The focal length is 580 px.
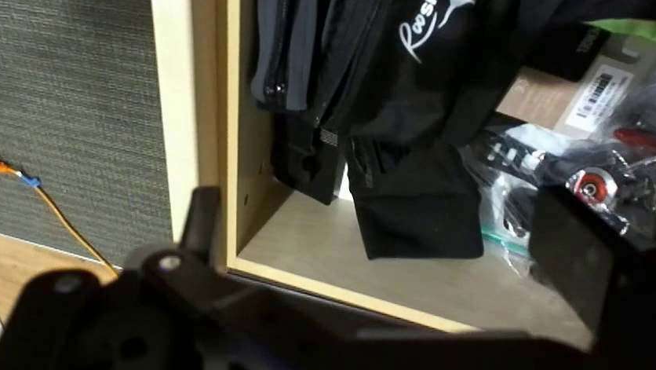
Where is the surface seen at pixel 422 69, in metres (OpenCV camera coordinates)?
(0.047, -0.059, 0.294)

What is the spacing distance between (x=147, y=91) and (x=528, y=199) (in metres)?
0.932

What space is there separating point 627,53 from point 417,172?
135 millimetres

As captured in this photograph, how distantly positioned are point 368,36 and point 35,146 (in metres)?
1.289

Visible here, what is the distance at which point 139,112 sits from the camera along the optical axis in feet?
3.908

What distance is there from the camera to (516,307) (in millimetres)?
394

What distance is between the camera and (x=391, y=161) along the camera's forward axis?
38.3 cm

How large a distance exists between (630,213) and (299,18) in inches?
8.11

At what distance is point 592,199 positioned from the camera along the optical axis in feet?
1.115

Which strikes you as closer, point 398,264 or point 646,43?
point 646,43

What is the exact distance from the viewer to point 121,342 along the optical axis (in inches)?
4.35

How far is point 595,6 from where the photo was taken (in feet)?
0.943

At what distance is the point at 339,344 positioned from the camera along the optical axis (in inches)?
3.47

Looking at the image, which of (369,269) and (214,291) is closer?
(214,291)

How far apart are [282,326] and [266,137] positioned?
0.295 metres

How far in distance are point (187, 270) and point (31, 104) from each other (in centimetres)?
132.3

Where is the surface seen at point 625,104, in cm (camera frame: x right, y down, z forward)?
(16.1, -4.4, 33.0)

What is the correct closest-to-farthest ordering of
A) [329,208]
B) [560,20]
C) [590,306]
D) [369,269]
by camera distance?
[590,306], [560,20], [369,269], [329,208]

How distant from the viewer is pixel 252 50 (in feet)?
0.972

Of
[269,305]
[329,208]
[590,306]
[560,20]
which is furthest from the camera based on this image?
[329,208]

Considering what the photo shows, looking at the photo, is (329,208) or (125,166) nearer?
(329,208)

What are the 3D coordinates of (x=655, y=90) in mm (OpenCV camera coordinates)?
(172, -50, 319)

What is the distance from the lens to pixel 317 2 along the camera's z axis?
0.924 feet
